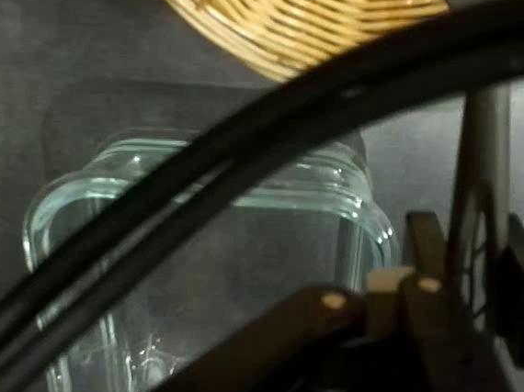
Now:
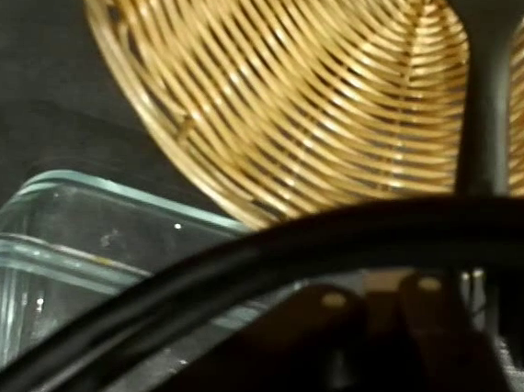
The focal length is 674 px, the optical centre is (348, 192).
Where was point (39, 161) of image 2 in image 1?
[104, 140]
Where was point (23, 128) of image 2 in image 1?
[83, 111]
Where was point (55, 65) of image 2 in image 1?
[96, 38]
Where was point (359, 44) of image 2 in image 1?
out of view
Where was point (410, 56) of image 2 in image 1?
out of view
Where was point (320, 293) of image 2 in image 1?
on the gripper
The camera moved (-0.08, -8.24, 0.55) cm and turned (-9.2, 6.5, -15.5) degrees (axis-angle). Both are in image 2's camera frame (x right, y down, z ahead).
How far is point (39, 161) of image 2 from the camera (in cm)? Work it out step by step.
In image 1: (104, 140)
Lens distortion: small
Corrected for the turn = (104, 140) rotated by (9.2, -6.5, 15.5) degrees = (44, -56)
Disparity in y = -56 - 161 = -217 px
Pixels from centre = -56 - 192 = -248 px
Depth = (focal length * move down - pixels from centre * move ahead) / disparity = (674 * (-8.24) - (-248) * 0.55) / (-217) = (-5553.76 - (-136.4)) / (-217) = -5417.36 / (-217) = 25.0 cm
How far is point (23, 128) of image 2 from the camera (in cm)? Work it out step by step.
In image 1: (83, 111)
Lens distortion: small
Corrected for the turn = (83, 111) rotated by (9.2, -6.5, 15.5) degrees = (28, -95)
Disparity in y = -95 - 128 = -223 px
Pixels from centre = -95 - 192 = -287 px
Depth = (focal length * move down - pixels from centre * move ahead) / disparity = (674 * (-8.24) - (-287) * 0.55) / (-223) = (-5553.76 - (-157.85)) / (-223) = -5395.91 / (-223) = 24.2 cm
